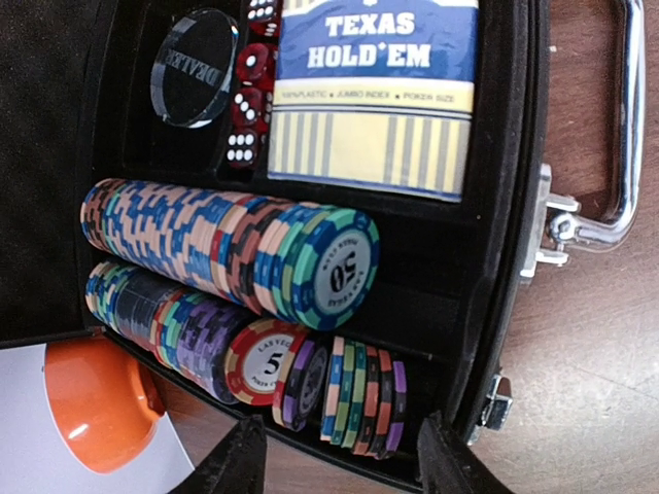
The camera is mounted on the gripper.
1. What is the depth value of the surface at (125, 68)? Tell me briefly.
Close to 14.1 cm.
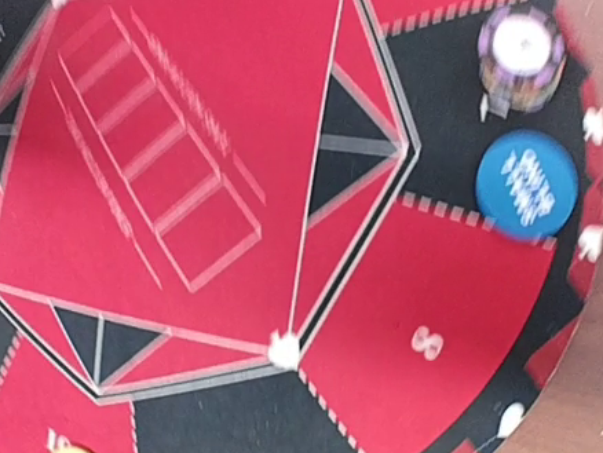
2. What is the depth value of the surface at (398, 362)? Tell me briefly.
Close to 19.9 cm.
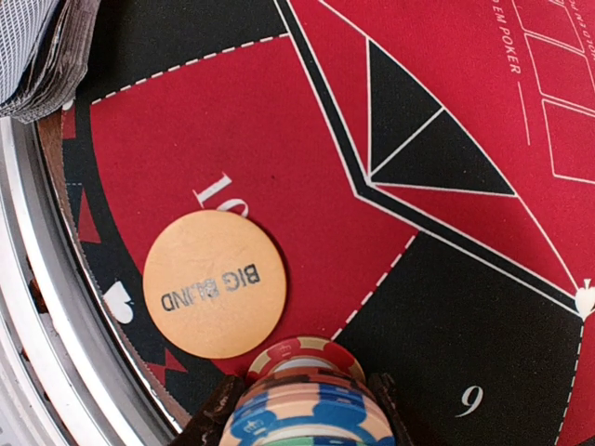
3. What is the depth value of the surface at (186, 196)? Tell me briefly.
Close to 10.2 cm.
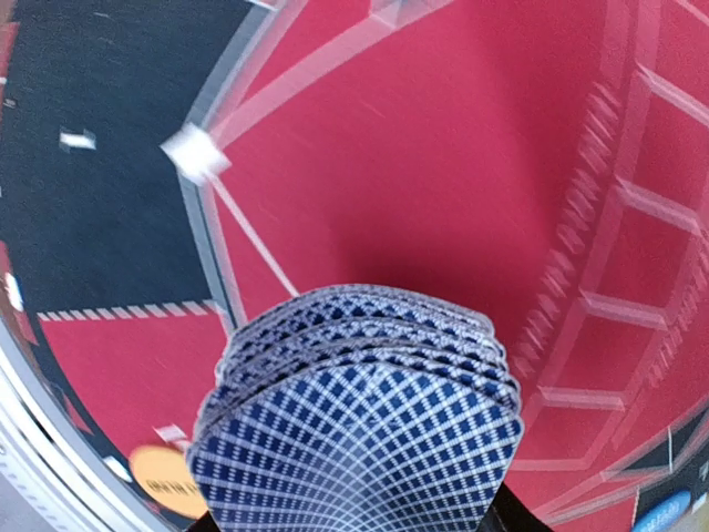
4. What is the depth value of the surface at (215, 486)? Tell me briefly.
Close to 5.6 cm.
